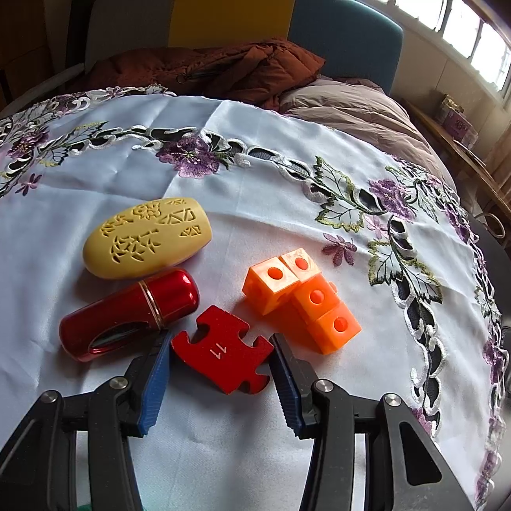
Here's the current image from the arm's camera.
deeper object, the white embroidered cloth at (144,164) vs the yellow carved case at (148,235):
the white embroidered cloth
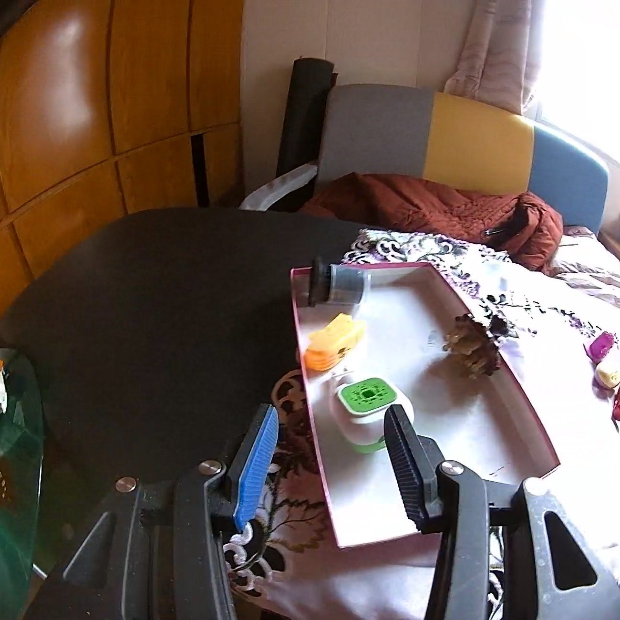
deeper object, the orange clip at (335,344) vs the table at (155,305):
the table
